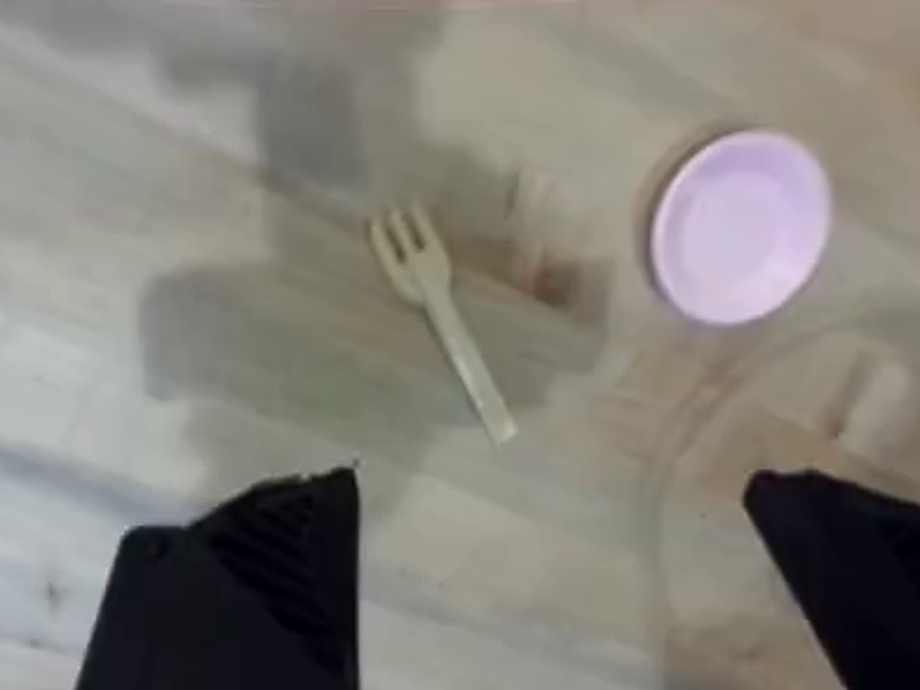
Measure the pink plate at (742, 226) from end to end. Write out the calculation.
Real span ≈ 7.8 cm
Edges: (698, 319), (775, 133)
Span in pixels = √((775 - 698)² + (319 - 133)²) = 201 px
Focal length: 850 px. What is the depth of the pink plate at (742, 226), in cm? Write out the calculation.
Depth = focal length × real span / span in pixels = 850 × 7.8 / 201 = 33.0 cm
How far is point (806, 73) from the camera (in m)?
0.349
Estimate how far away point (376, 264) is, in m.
0.341
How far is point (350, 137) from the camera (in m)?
0.322
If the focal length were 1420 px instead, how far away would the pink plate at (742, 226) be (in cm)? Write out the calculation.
Depth = focal length × real span / span in pixels = 1420 × 7.8 / 201 = 55.1 cm
